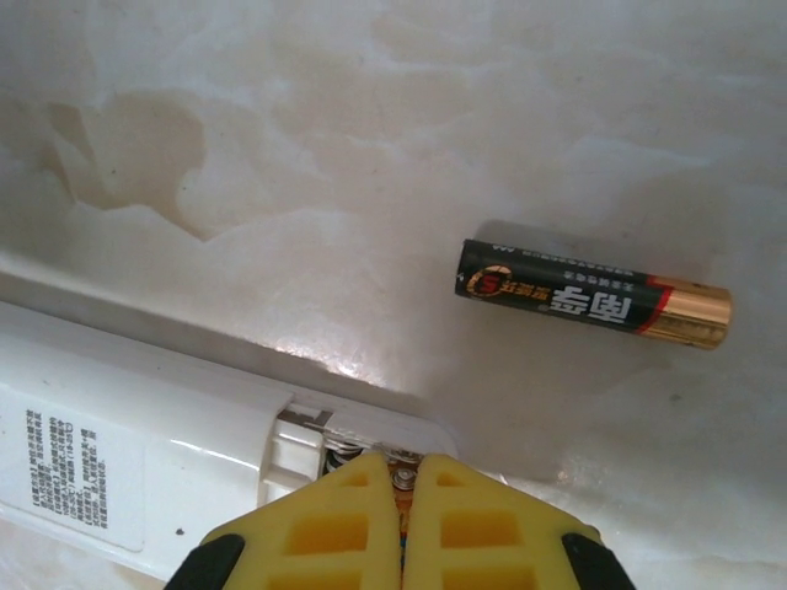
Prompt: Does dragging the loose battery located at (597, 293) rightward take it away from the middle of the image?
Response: yes

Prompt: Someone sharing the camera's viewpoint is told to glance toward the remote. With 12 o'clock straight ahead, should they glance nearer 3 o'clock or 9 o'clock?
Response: 9 o'clock

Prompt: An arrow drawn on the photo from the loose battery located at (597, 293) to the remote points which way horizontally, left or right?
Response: left

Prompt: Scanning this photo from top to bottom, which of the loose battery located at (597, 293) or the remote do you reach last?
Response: the remote

